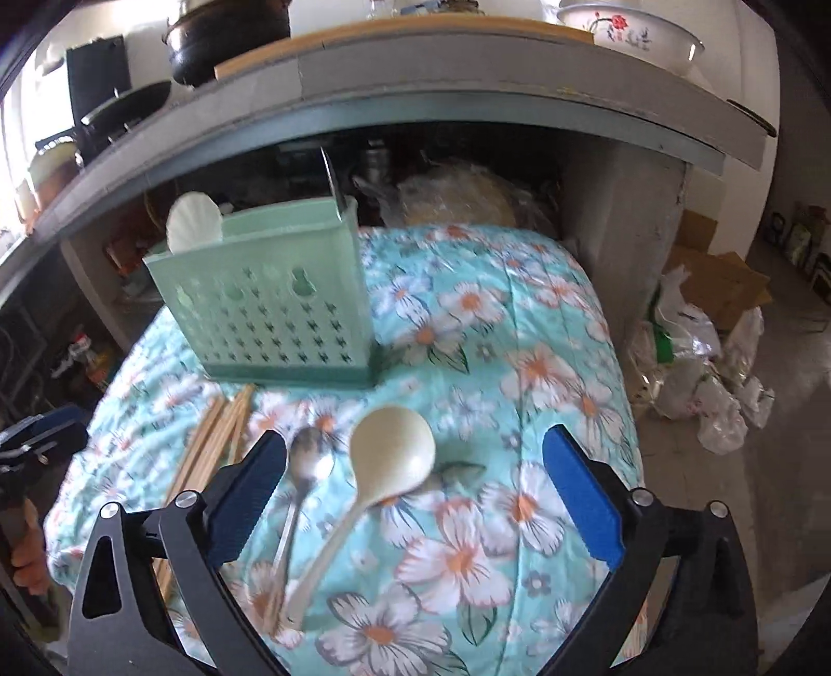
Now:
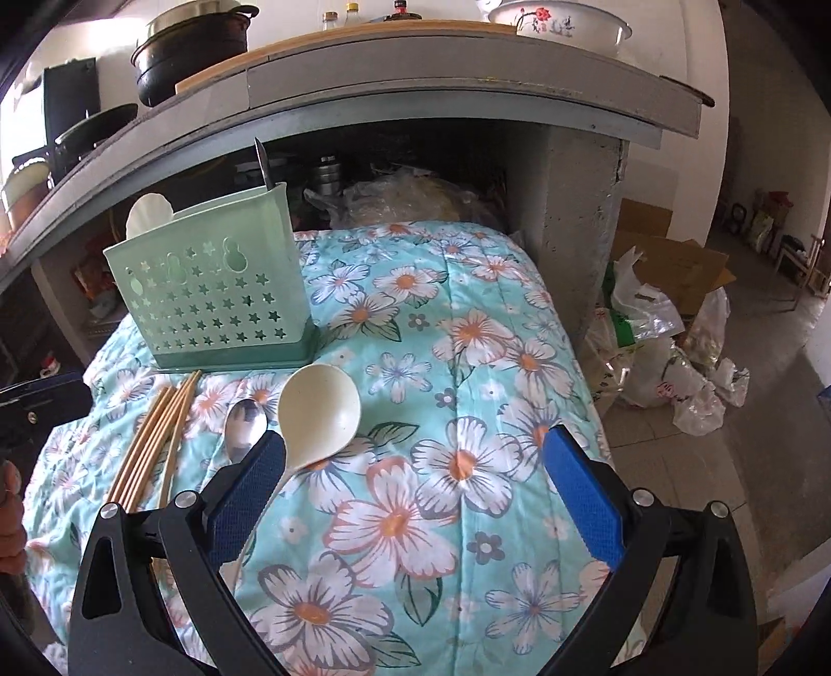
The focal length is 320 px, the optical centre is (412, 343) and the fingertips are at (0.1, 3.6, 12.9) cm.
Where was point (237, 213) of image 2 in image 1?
[304, 241]
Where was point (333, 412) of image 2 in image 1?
[404, 450]
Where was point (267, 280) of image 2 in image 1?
[336, 308]
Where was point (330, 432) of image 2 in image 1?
[400, 470]
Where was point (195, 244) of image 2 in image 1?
[254, 265]
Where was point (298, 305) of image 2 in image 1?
[366, 332]
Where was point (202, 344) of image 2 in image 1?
[258, 359]
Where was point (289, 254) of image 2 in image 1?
[360, 283]
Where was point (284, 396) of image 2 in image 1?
[356, 433]
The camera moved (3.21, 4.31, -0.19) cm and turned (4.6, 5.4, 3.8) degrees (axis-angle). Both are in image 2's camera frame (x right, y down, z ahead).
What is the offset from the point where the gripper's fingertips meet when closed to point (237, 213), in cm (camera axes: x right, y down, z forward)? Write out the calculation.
Match in image 1: (304, 241)
Lens distortion: too large to triangulate
Estimated depth ~ 17.6 cm
Right of the camera ~ -11.6 cm
Down from the camera ~ -8.6 cm
Offset = (right, down, depth) - fingertips = (-11.6, -8.6, 17.6) - (0.1, 3.6, 12.9) = (-11.7, -12.2, 4.7) cm
Between the fingers? no
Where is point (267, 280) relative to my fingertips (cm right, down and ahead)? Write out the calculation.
Match in image 1: (336, 308)
Lens distortion: too large to triangulate
Estimated depth ~ 21.0 cm
Right of the camera ~ -10.4 cm
Down from the camera ~ -4.6 cm
Offset = (right, down, depth) - fingertips = (-10.4, -4.6, 21.0) - (0.1, 3.6, 12.9) = (-10.5, -8.2, 8.1) cm
Between the fingers? no
